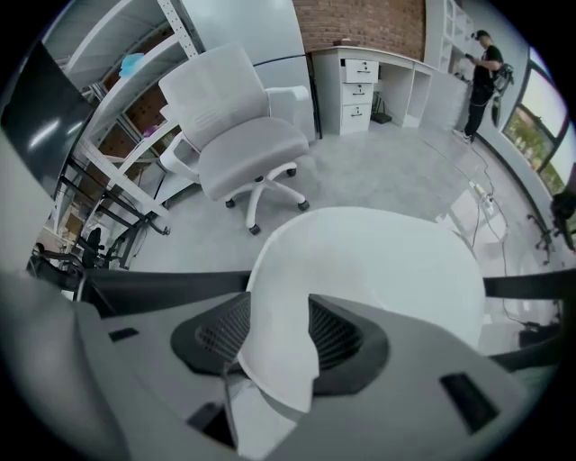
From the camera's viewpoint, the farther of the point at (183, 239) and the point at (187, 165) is the point at (187, 165).
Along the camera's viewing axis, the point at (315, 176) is 34 inches out.
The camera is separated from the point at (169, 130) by 23 inches.
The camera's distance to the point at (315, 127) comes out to 39 inches.
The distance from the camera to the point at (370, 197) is 28 inches.
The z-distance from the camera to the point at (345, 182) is 31 inches.
